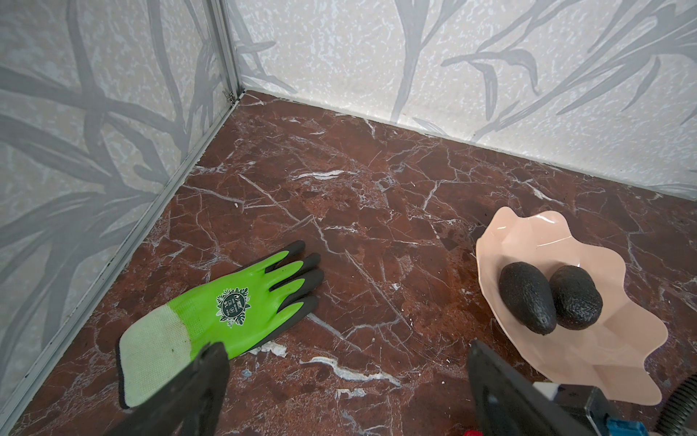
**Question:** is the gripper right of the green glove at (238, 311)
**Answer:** Yes

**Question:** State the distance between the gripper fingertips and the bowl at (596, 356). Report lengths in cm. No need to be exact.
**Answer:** 43

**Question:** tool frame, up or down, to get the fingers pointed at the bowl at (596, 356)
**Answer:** down

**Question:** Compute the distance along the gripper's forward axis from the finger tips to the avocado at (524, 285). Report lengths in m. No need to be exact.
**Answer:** 0.20

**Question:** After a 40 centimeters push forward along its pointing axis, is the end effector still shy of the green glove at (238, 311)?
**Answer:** No

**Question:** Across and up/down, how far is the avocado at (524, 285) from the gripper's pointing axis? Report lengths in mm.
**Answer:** 250 right, 144 down

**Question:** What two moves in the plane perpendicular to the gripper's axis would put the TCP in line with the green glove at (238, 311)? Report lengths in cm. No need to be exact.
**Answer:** 13 left, 15 down

